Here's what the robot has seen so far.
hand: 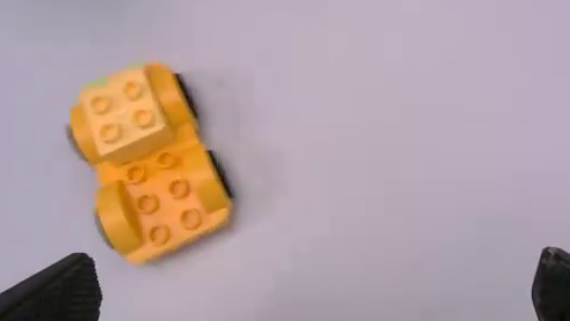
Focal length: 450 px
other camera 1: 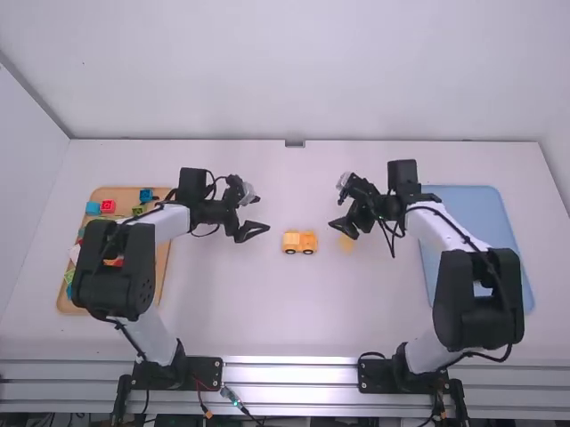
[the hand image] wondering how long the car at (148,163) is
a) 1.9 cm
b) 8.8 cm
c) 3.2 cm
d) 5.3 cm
b
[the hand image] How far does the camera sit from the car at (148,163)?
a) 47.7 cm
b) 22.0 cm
b
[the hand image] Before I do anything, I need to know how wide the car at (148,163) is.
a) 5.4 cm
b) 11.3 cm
a
